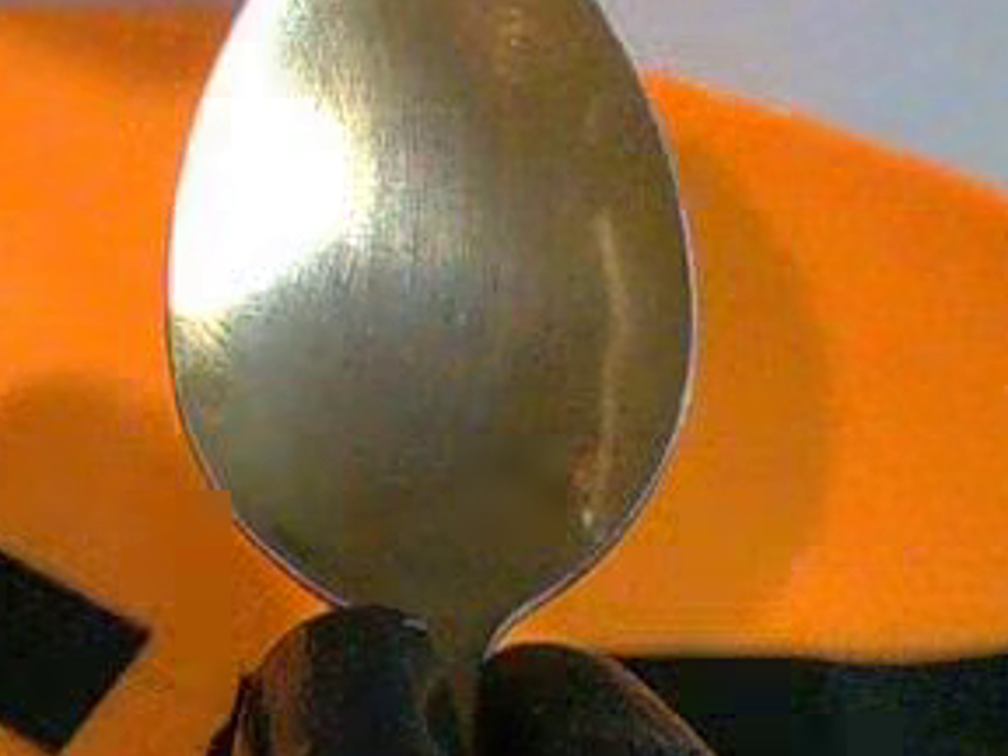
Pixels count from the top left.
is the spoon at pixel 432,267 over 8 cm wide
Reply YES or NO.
NO.
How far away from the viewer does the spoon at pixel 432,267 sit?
11.5 cm.
